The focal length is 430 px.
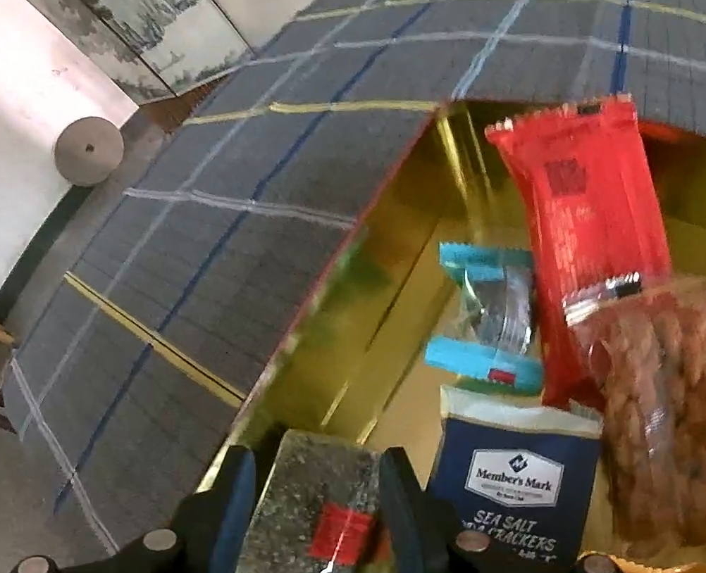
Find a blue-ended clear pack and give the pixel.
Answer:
(491, 315)

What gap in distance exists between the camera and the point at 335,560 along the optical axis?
11.4 centimetres

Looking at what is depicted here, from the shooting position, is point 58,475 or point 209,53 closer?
point 58,475

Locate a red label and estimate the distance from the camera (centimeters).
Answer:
(341, 535), 11.8 centimeters

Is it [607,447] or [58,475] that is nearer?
[607,447]

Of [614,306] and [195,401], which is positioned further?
[195,401]

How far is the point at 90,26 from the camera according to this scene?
1.365 metres

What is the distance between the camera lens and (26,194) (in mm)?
2158

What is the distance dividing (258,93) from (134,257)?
0.210 meters

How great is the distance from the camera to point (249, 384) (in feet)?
0.660

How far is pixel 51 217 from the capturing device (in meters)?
2.317

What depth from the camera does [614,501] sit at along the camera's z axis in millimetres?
106

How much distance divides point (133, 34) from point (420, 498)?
1.912 meters

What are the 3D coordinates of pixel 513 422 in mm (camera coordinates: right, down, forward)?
(52, 42, 127)

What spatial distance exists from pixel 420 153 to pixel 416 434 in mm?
113

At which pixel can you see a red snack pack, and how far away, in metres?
[583,215], 0.131 metres

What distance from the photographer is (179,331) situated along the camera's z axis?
24.6 cm

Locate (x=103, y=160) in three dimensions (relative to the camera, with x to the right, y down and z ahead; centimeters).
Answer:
(-157.2, -87.0, 237.9)

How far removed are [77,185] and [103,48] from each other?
1.215 metres

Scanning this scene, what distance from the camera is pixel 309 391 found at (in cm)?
15.3
